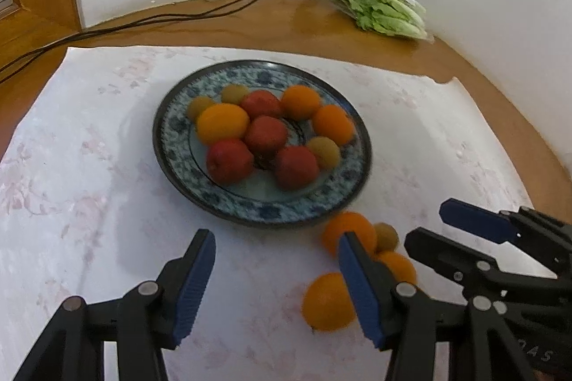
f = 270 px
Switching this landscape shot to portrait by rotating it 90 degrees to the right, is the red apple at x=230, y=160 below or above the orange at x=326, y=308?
above
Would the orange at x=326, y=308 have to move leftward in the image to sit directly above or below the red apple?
yes
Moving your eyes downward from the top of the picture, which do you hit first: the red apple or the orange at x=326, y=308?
the red apple
